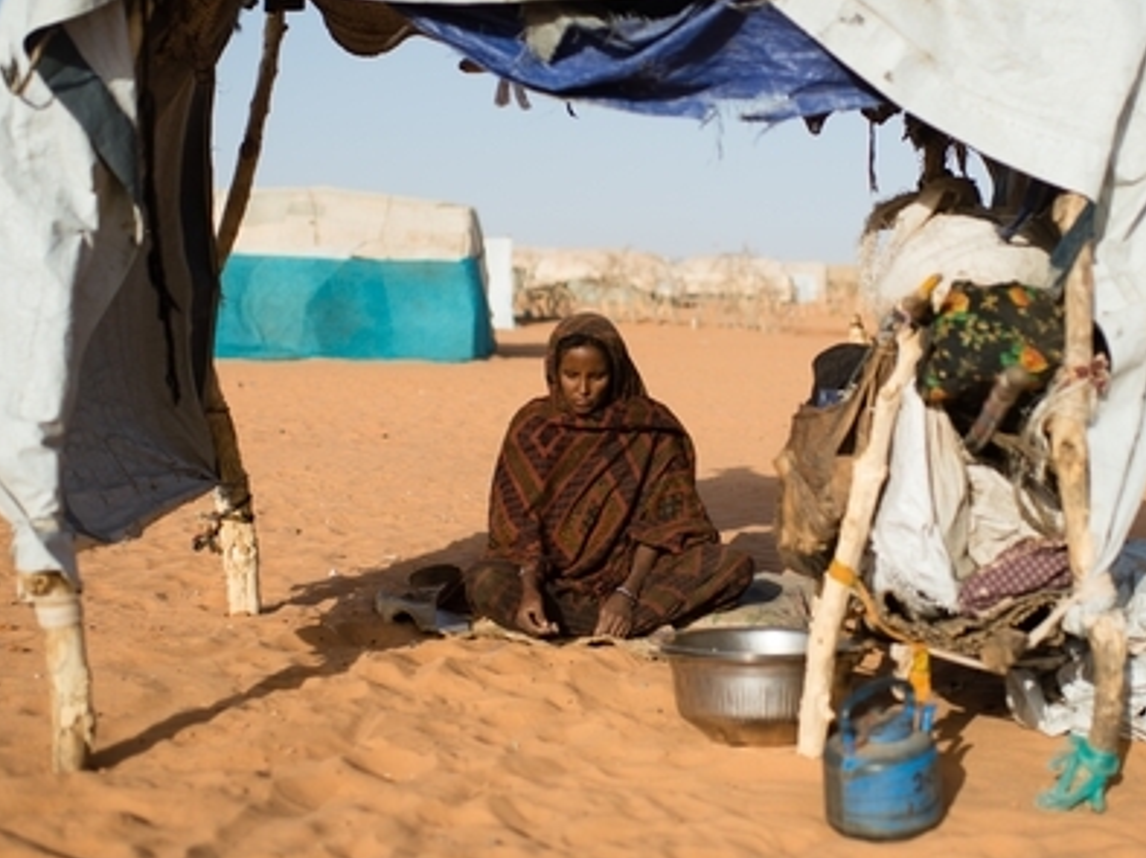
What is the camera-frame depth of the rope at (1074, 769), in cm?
405.9
